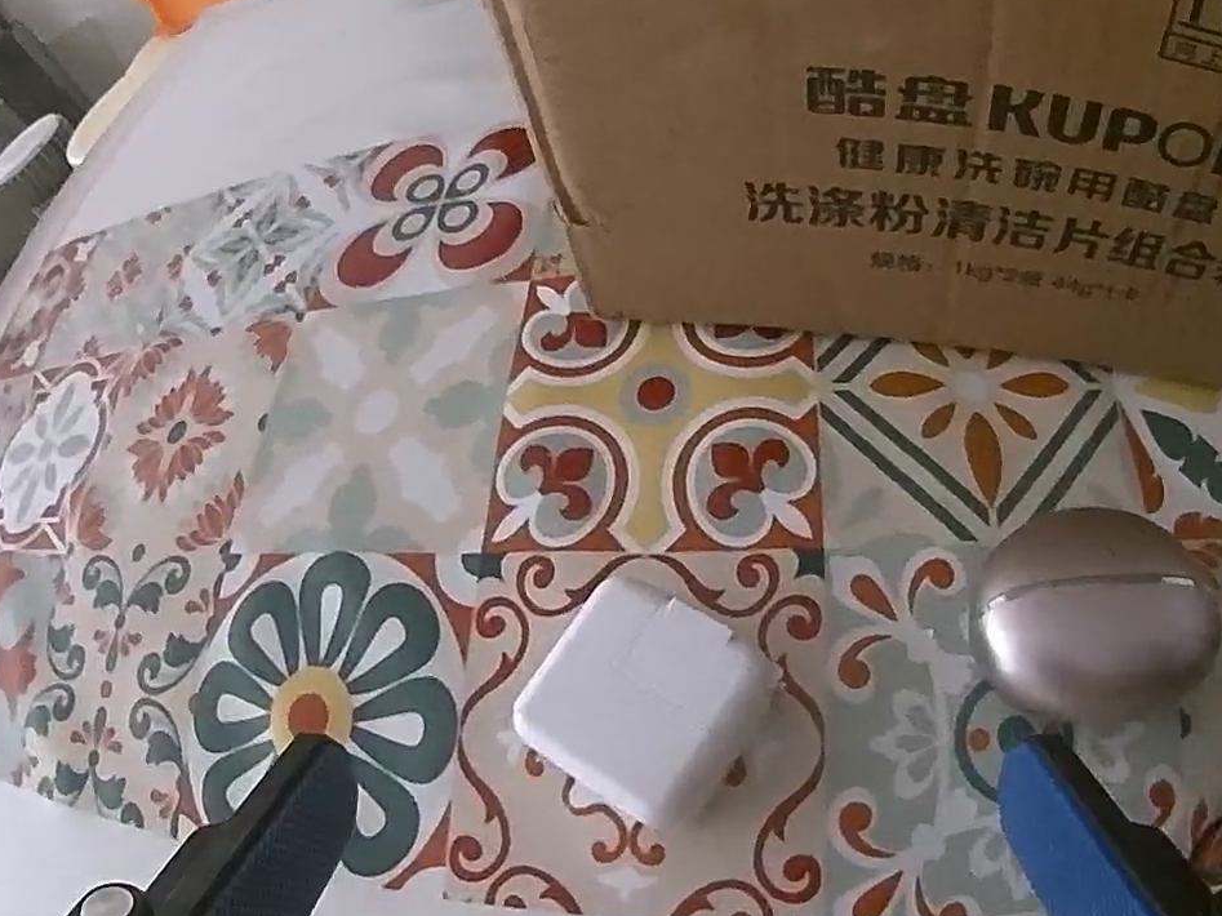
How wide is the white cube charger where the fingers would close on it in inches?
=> 1.8 inches
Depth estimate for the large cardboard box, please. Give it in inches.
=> 5.0 inches
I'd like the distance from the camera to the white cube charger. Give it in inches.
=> 6.3 inches
